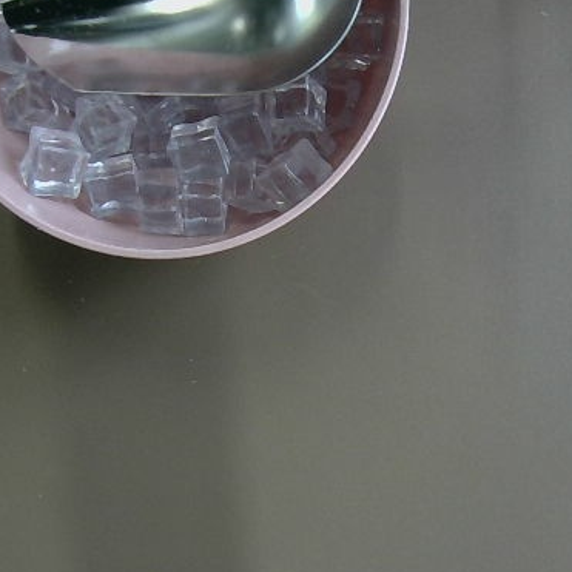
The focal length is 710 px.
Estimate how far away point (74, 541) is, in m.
0.390
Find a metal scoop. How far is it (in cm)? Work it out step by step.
Position in the image: (121, 34)
Opposite edges: (16, 36), (343, 36)
Span in the image = 343 − 16 = 327 px
Real span ≈ 13.8 cm
Distance = focal length × real span / span in the image = 710 × 13.8 / 327 = 30.0 cm
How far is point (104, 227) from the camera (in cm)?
32.6
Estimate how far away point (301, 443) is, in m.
0.387
